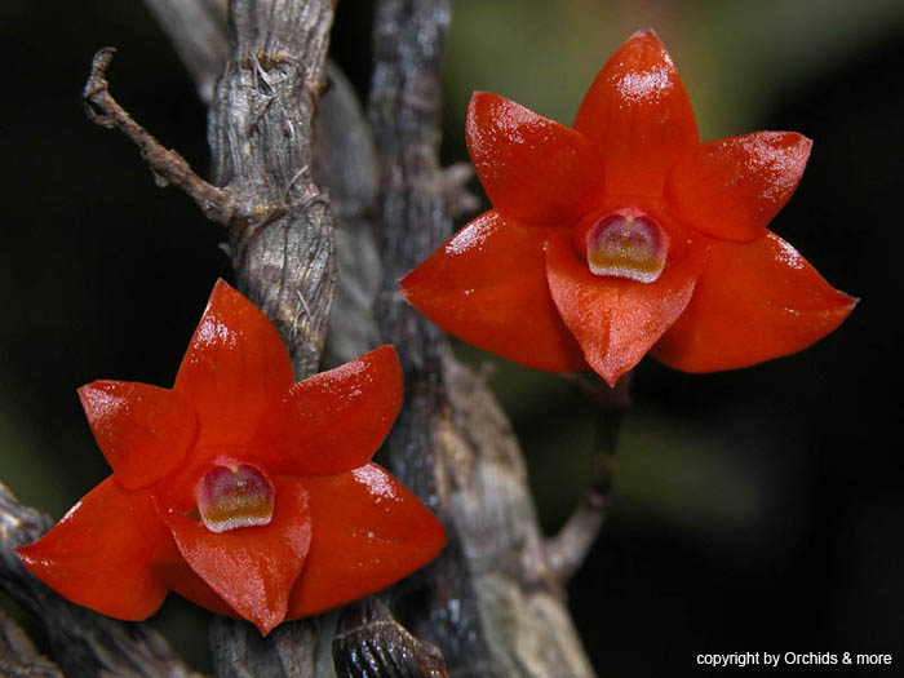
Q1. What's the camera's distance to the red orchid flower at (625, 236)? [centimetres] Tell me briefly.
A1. Somewhere near 8.0cm.

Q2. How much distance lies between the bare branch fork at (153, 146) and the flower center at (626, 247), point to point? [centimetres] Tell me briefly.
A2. 2.5cm or so.

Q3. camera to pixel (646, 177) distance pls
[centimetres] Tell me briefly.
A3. 8.2cm or so.

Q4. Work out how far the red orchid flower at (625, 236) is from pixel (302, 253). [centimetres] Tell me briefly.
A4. Around 1.8cm.

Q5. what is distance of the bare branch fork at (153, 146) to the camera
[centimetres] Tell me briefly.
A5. 7.9cm from the camera.

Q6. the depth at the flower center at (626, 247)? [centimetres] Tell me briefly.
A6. Close to 8.0cm.

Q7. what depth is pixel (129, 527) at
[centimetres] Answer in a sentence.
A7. I'd say 7.7cm.

